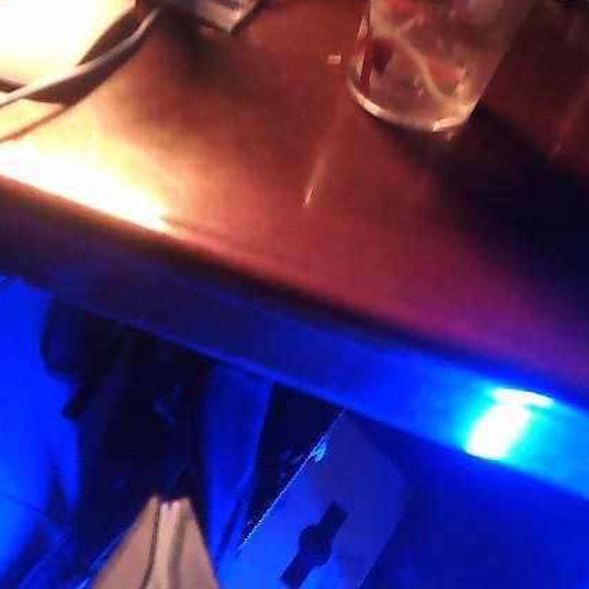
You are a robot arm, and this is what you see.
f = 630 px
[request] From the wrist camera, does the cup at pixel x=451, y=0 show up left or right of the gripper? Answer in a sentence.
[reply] In the photo, the cup at pixel x=451, y=0 is found to the right of the gripper.
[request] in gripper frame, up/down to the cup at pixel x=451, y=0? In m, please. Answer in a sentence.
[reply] In the gripper frame, the vertical correction needed to align with the cup at pixel x=451, y=0 is 0.039 m up.
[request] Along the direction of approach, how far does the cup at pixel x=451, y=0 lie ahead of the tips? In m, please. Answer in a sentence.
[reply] The forward offset of the cup at pixel x=451, y=0 from the gripper's fingertips along the gripper's pointing direction is 0.253 m.
